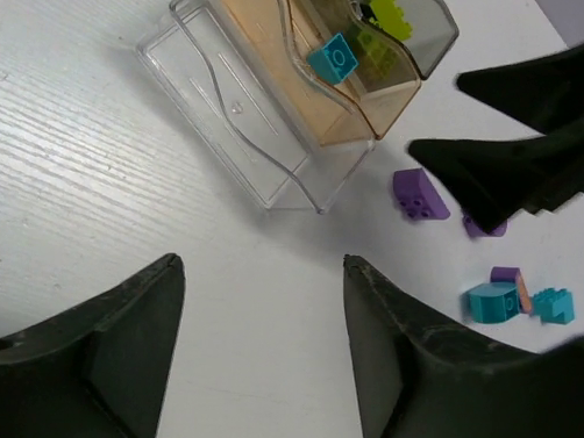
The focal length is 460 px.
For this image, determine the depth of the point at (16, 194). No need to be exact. 25 cm.
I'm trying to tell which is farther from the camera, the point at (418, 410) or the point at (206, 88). The point at (206, 88).
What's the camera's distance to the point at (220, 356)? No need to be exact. 33 cm.
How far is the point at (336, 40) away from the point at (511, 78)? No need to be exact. 14 cm.
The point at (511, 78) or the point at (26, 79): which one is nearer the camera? The point at (26, 79).
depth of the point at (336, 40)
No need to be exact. 38 cm.
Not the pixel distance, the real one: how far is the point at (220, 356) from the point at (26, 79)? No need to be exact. 22 cm.
